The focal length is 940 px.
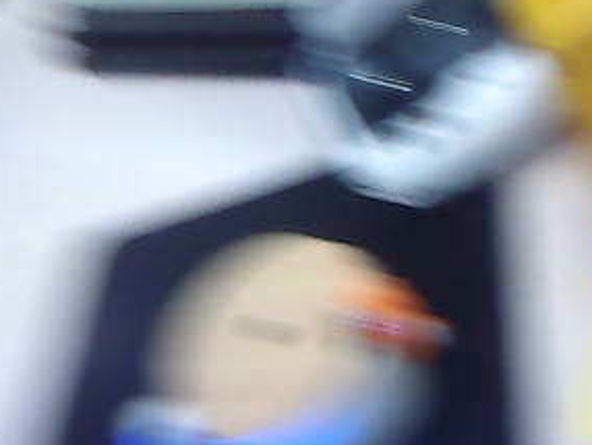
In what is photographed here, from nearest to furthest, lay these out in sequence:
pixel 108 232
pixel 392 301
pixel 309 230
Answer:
pixel 392 301
pixel 309 230
pixel 108 232

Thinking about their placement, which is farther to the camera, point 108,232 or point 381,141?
point 108,232

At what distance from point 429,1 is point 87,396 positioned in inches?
12.64

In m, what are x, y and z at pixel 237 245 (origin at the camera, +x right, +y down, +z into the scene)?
(-0.037, 0.014, 0.613)

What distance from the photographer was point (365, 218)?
0.56 meters

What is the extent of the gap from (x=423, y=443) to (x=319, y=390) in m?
0.08

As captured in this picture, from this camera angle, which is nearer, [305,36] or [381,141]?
[381,141]

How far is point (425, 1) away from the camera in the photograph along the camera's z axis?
1.860 ft

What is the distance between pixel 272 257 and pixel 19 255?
32.4 cm

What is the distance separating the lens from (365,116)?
0.54m

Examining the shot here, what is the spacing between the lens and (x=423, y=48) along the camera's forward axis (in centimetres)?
53.5

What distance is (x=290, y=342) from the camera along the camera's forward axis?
1.442 ft

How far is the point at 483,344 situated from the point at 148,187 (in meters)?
0.31

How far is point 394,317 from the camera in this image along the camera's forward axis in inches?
16.08

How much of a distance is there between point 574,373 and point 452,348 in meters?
0.07

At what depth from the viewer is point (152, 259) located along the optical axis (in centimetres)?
65.0

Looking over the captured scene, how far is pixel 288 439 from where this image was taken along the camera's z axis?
41.9cm

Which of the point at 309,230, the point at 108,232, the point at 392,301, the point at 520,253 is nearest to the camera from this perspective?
the point at 392,301

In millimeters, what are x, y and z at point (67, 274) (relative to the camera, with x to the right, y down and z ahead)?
(-158, 35, 694)

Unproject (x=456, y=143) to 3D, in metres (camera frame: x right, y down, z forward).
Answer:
(0.084, -0.041, 0.487)

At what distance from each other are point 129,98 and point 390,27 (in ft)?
0.91

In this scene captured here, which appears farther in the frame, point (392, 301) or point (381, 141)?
point (381, 141)

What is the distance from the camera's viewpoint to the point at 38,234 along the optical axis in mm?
738
